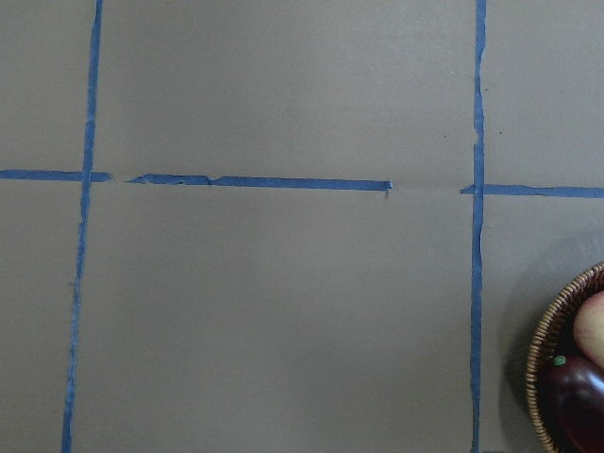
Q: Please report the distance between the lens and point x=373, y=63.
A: 44.5 cm.
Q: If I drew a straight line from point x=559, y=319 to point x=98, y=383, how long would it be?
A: 44.4 cm.
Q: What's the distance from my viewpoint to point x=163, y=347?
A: 43.2 cm.
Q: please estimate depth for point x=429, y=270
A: 42.9 cm.
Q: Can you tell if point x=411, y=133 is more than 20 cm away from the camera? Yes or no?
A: Yes.
